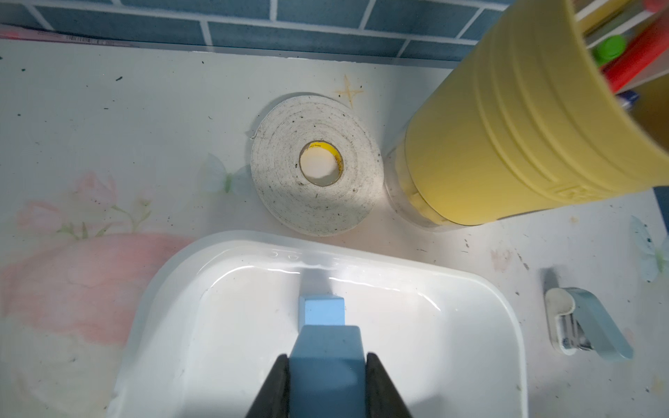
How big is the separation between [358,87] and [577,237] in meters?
0.316

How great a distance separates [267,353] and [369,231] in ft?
0.410

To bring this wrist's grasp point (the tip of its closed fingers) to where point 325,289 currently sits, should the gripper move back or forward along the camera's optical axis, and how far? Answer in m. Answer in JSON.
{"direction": "forward", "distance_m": 0.102}

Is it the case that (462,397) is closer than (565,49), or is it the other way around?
(565,49)

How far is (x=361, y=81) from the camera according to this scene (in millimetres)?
247

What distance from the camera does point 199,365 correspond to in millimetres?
163

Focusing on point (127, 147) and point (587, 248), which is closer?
point (127, 147)

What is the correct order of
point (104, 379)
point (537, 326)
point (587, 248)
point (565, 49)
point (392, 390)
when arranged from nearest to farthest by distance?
point (392, 390) → point (565, 49) → point (104, 379) → point (537, 326) → point (587, 248)

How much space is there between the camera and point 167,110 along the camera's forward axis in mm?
196

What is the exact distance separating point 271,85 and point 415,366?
272 mm

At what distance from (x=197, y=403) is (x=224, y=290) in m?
0.071

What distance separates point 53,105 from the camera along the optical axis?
177 millimetres

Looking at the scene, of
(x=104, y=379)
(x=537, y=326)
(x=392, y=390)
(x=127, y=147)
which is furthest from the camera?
(x=537, y=326)

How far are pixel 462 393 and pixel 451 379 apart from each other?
12mm

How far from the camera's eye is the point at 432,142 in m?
0.163

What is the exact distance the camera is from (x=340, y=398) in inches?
3.15

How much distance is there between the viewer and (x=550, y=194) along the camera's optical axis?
126mm

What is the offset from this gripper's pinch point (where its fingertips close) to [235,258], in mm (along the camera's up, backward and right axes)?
(26, -83, -70)

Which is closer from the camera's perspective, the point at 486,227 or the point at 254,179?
the point at 254,179

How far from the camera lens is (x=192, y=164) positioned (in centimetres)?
19.3

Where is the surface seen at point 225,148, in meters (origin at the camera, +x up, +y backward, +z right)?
(0.060, -0.201, -0.087)

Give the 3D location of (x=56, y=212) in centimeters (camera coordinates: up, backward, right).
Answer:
(0.8, -16.6, -19.2)

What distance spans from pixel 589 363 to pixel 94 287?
1.565 ft

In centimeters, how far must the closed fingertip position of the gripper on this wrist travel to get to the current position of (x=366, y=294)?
11.5

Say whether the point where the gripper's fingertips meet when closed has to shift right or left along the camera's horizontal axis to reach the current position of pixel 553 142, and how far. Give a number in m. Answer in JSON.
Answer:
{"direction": "right", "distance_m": 0.104}

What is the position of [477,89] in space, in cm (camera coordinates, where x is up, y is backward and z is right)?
(7.1, -13.1, 8.5)

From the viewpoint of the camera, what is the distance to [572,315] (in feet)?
0.783
